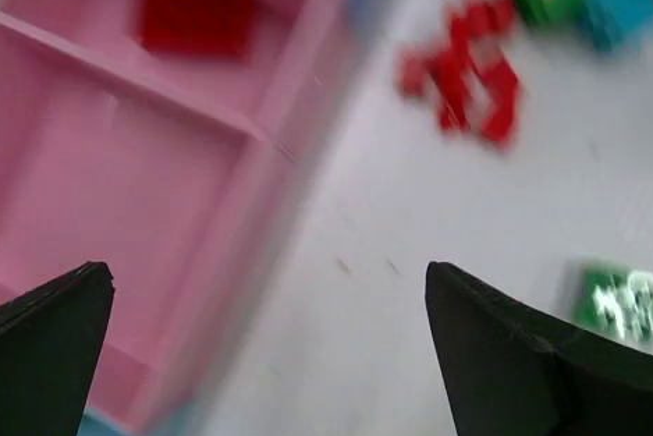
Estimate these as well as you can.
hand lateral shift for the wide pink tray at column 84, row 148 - Left 4.6 inches.
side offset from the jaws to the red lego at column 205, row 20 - Left 1.5 inches.
